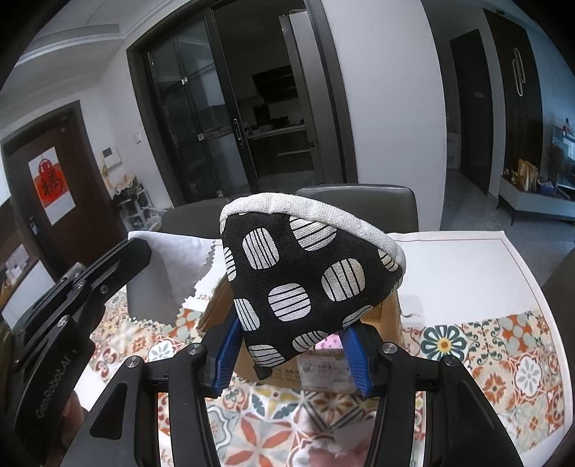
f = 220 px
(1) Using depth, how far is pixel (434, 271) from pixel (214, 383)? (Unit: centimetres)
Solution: About 49.3 cm.
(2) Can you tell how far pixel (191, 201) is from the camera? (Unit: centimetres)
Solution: Roughly 187.1 cm from the viewpoint.
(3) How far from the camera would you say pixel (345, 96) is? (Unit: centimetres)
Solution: Pixel (345, 96) sits about 99.4 cm away.
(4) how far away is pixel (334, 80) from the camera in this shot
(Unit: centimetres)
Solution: The depth is 95.2 cm.
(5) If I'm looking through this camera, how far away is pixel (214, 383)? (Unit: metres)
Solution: I'd estimate 0.064 m.
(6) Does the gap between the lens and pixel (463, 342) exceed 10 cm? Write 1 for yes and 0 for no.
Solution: 1
